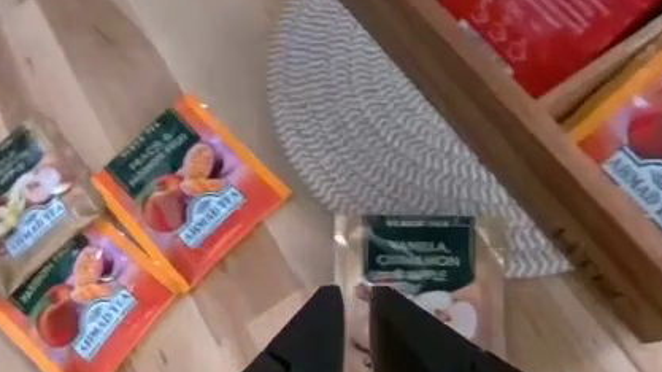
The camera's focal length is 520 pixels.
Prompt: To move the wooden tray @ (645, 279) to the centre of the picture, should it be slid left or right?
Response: left

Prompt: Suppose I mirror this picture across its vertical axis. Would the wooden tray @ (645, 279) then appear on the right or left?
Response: left

